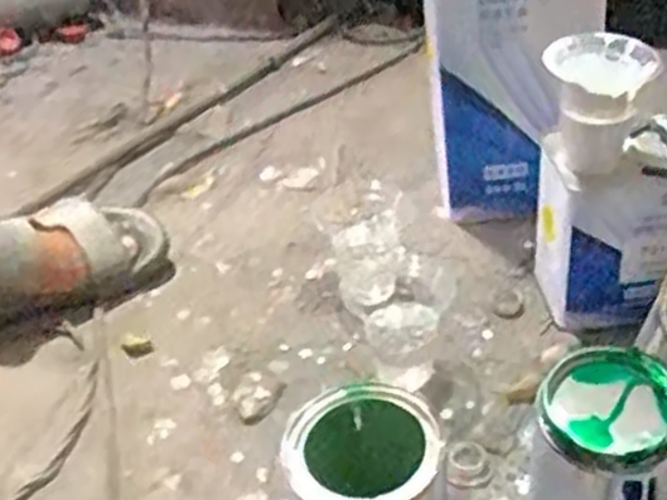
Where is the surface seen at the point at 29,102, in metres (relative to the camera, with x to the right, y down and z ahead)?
(-0.404, -0.197, 1.343)

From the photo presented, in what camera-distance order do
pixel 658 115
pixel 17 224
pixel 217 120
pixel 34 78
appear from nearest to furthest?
pixel 658 115, pixel 17 224, pixel 217 120, pixel 34 78

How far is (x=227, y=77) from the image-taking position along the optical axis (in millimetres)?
1298

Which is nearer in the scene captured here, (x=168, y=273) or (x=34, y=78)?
(x=168, y=273)

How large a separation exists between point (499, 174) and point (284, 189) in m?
0.270

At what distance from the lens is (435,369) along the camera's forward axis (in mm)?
838

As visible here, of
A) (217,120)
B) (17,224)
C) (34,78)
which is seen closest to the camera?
(17,224)

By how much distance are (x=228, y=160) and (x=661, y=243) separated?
555 mm

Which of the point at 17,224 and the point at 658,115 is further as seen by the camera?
the point at 17,224

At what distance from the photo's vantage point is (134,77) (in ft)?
4.449

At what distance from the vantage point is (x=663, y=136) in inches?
32.10

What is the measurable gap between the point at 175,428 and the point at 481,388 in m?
0.267

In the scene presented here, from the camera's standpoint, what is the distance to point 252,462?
0.771 m

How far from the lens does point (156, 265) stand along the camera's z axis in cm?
99.0

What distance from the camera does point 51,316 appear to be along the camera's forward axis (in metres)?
0.918

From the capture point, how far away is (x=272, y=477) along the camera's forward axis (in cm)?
75.6

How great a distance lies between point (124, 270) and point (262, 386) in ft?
0.684

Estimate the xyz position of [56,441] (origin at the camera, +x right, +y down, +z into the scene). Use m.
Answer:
(-0.233, 0.165, 0.823)

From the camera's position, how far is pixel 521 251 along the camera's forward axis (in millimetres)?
935

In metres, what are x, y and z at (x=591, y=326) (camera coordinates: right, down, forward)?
(0.238, 0.070, 0.820)

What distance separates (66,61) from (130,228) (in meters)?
0.506

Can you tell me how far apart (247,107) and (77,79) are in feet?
0.869
